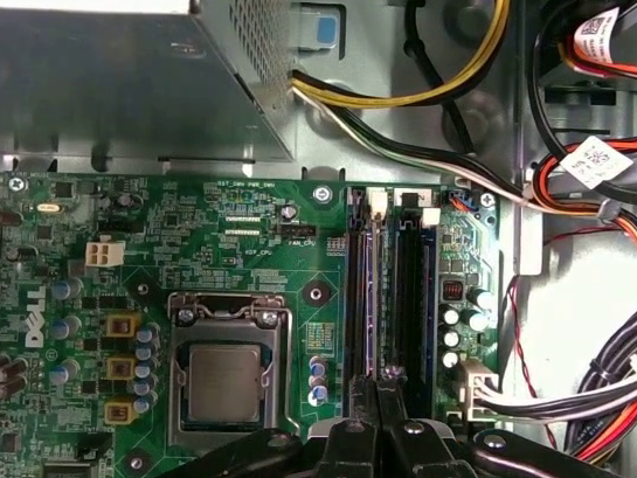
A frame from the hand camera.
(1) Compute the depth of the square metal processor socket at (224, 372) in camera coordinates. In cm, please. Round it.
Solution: Around 19cm.
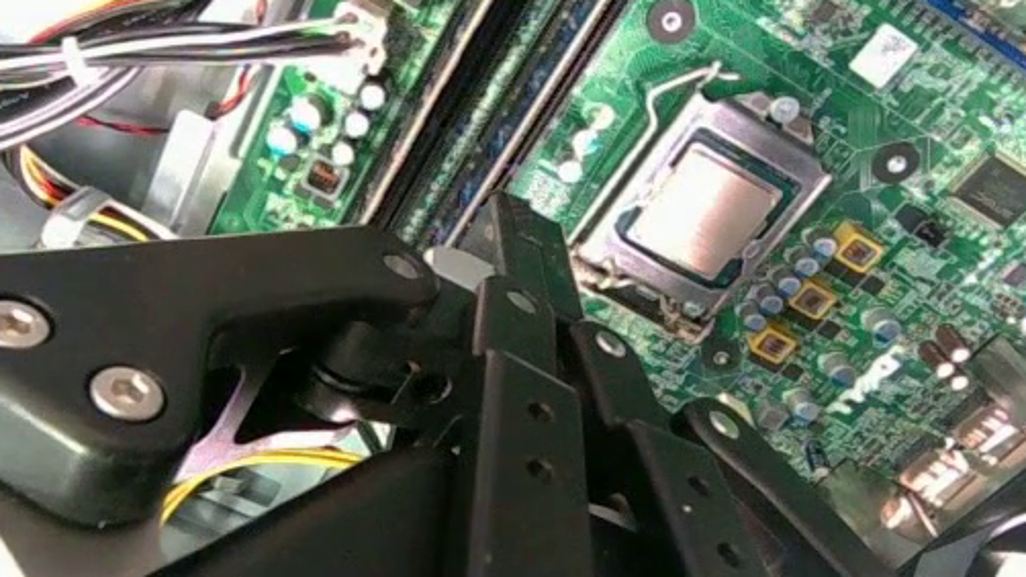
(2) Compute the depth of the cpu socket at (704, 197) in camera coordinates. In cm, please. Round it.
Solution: Around 22cm.
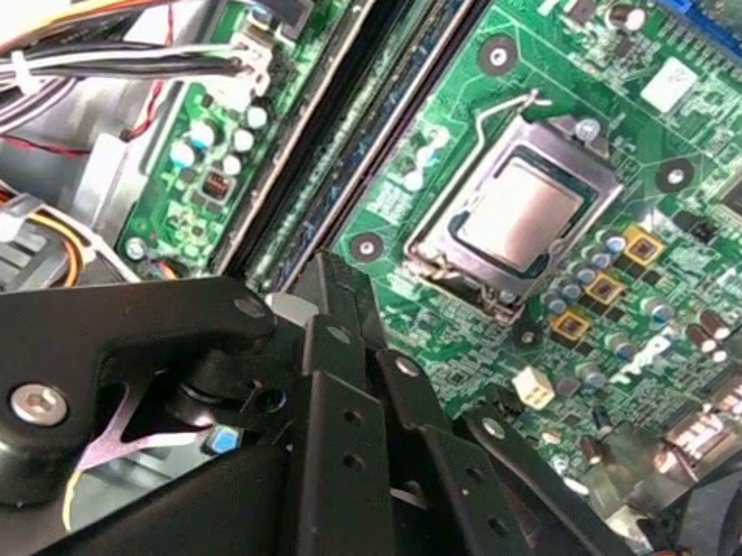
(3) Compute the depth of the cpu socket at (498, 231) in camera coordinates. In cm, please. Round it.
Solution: Around 21cm.
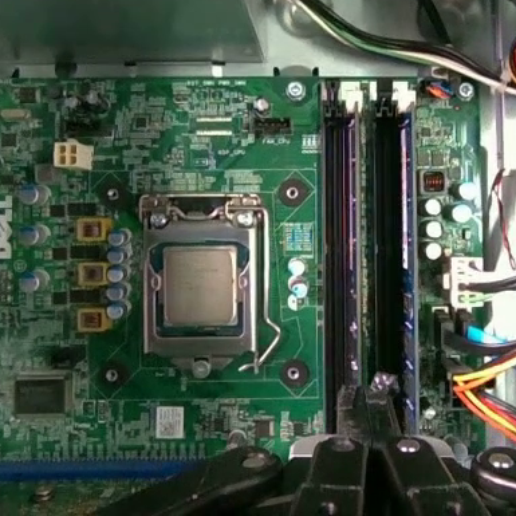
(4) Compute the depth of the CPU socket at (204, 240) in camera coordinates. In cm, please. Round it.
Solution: Around 22cm.
